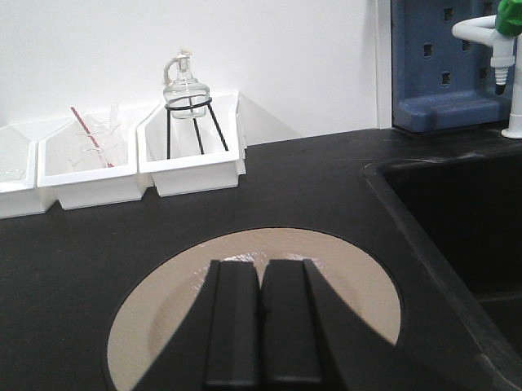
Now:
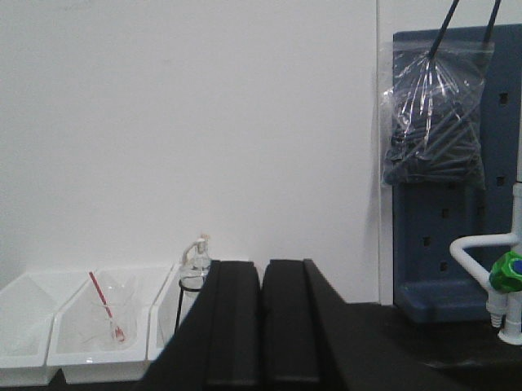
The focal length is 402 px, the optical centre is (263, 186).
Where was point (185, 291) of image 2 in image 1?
[172, 111]
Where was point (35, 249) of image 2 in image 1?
[13, 97]
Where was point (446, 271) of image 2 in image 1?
[448, 84]
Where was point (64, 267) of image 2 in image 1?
[46, 115]
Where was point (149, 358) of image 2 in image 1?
[141, 170]
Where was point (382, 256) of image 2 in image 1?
[380, 74]
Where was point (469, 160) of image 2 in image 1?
out of view
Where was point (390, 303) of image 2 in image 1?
[389, 126]
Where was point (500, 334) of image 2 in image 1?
[504, 132]
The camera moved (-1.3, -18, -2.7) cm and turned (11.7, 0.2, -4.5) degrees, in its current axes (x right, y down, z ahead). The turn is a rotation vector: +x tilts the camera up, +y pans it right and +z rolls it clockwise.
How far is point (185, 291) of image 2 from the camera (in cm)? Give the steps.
Match in image 1: (172, 111)
Lens distortion: small
Corrected for the turn = (172, 111) rotated by (-11.7, -0.2, 4.5) degrees = (175, 187)
Parallax in y = 187 − 291 = -104 px
Pixels from centre = 187 − 186 = 1 px
Depth = (focal length × move down − pixels from centre × move ahead) / parallax = (402 × (-18) − 1 × (-2.7)) / (-104) = (-7236 − (-2.7)) / (-104) = -7233.3 / (-104) = 69.6 cm
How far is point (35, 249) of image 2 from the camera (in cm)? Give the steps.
Match in image 1: (13, 97)
Lens distortion: small
Corrected for the turn = (13, 97) rotated by (-11.7, -0.2, 4.5) degrees = (23, 162)
Parallax in y = 162 − 249 = -87 px
Pixels from centre = 162 − 186 = -24 px
Depth = (focal length × move down − pixels from centre × move ahead) / parallax = (402 × (-18) − (-24) × (-2.7)) / (-87) = (-7236 − 64.8) / (-87) = -7300.8 / (-87) = 83.9 cm
